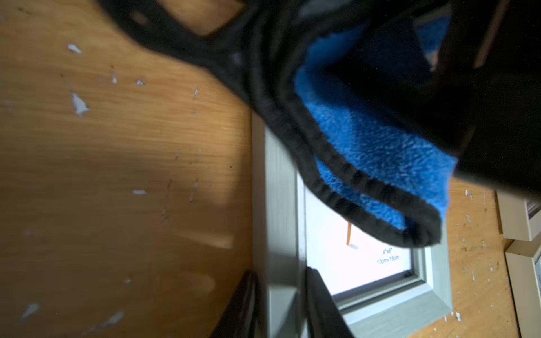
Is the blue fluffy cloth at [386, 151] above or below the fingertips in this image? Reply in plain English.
The blue fluffy cloth at [386, 151] appears above the fingertips in the image.
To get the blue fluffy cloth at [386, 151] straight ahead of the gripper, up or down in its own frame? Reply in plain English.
To aim directly at the blue fluffy cloth at [386, 151], the end effector must shift, in its own frame, up.
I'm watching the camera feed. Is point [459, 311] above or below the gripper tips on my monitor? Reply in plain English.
In the picture, point [459, 311] is below the gripper tips.
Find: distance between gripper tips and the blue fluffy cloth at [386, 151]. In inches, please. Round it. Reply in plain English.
The straight-line distance between the gripper tips and the blue fluffy cloth at [386, 151] is 3 in.
